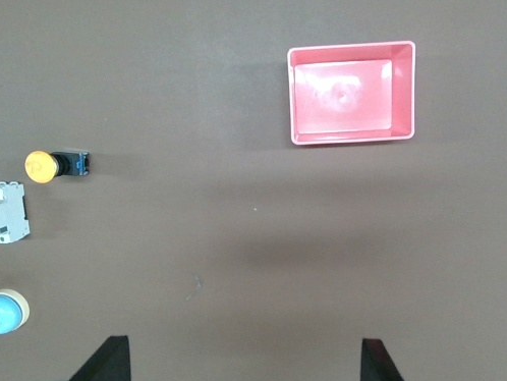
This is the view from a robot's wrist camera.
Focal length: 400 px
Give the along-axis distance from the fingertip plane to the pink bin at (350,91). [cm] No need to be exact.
37 centimeters

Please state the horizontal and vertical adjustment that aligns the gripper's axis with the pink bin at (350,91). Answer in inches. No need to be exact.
right by 4 inches; up by 7 inches

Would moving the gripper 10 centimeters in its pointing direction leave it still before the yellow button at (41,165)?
yes

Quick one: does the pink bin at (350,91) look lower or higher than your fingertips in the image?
higher

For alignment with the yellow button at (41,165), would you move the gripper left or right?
left

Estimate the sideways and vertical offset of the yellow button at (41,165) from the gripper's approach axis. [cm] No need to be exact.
left by 27 centimeters; up by 7 centimeters

